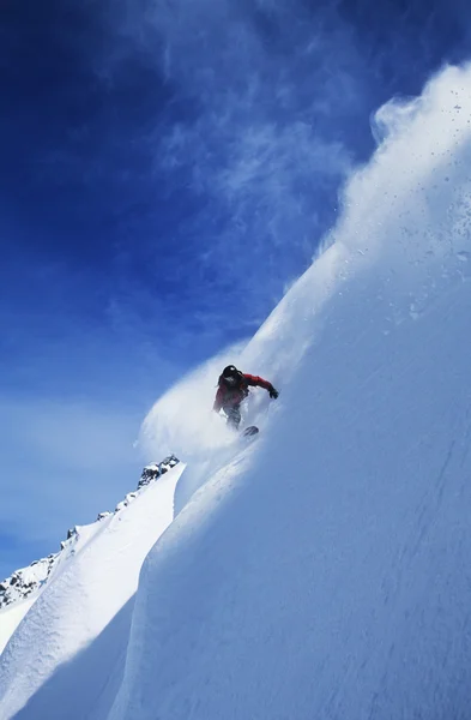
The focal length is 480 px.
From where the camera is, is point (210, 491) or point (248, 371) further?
point (248, 371)

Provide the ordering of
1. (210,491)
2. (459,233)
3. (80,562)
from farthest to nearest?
(80,562) > (210,491) > (459,233)

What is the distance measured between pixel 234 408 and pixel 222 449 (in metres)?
1.13

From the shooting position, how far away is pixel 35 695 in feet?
42.4

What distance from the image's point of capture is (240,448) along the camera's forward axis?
1114 centimetres

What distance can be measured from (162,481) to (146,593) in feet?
42.7

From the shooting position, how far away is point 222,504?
354 inches

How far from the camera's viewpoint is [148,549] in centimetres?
1697

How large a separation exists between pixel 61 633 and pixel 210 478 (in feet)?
24.6

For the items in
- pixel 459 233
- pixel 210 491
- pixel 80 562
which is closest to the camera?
pixel 459 233

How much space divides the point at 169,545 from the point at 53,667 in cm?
749

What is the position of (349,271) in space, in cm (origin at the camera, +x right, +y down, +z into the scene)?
(262, -203, 1097)

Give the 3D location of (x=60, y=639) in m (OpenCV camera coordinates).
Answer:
(-5.16, 8.22, 14.05)

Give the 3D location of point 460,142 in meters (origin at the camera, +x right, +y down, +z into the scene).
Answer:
(4.65, -4.49, 9.84)

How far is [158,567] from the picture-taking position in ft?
29.6

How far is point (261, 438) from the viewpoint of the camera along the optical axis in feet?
32.9

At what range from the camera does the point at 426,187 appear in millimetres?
10125

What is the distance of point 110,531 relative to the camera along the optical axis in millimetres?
18141

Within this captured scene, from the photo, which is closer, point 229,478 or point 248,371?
point 229,478

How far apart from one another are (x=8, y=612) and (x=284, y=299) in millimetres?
35324

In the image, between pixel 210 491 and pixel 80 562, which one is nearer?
pixel 210 491

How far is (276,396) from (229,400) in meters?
1.71

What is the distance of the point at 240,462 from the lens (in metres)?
10.0
